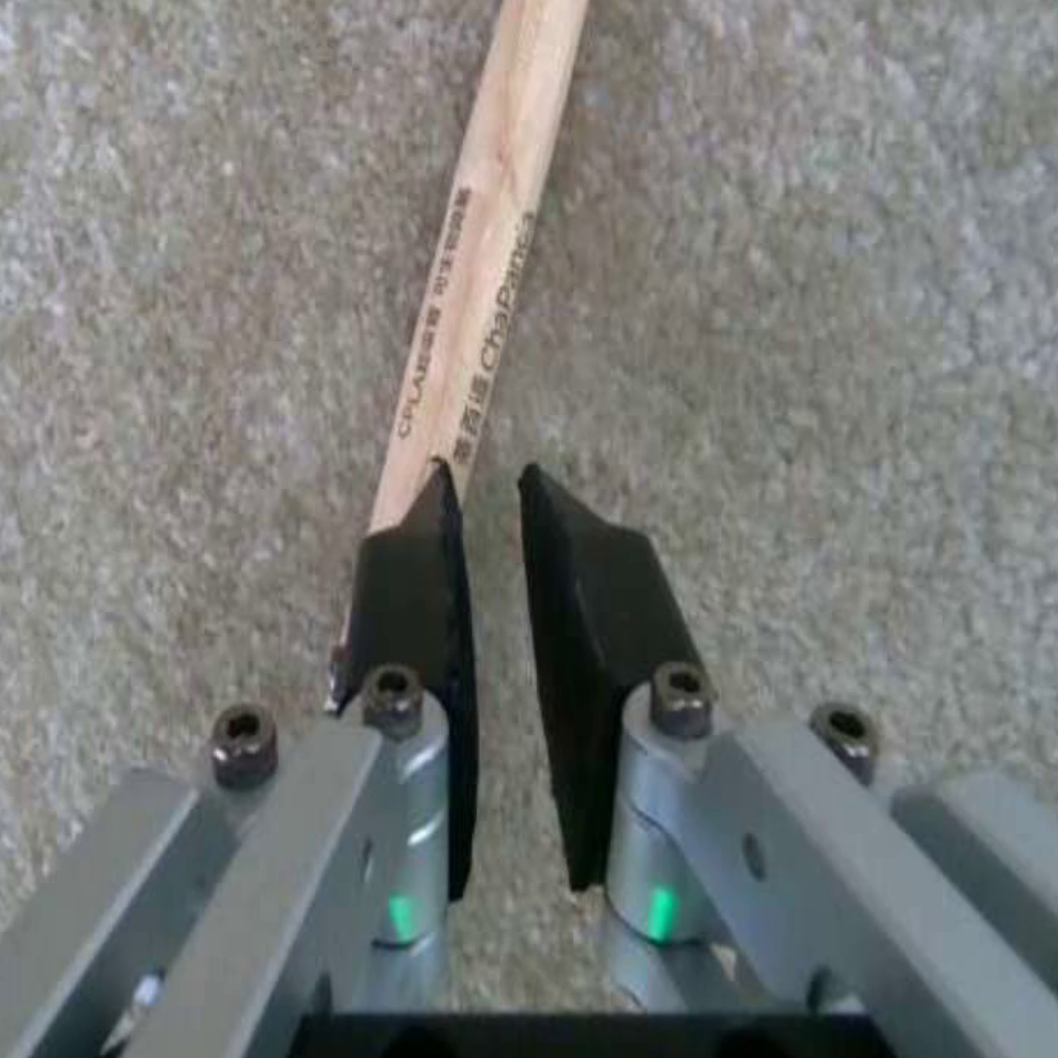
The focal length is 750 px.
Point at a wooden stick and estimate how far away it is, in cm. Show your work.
Pixel: (463, 320)
Endpoints: (438, 241), (523, 262)
Size in the image = √((523 - 438)² + (262 - 241)²) = 88 px
Real size ≈ 1.5 cm
Distance = focal length × real size / size in the image = 750 × 1.5 / 88 = 12.8 cm
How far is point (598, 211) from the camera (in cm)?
13.8
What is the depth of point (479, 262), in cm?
12.7
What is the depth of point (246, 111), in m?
0.148
